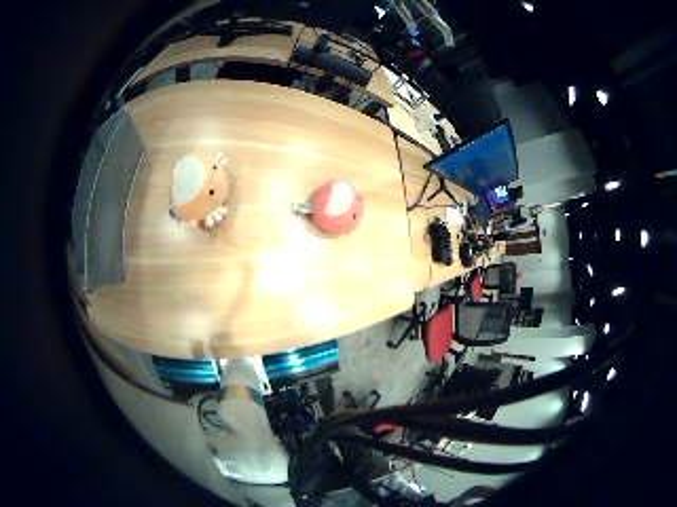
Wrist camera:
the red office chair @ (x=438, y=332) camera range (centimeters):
105
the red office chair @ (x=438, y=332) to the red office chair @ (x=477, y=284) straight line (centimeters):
112
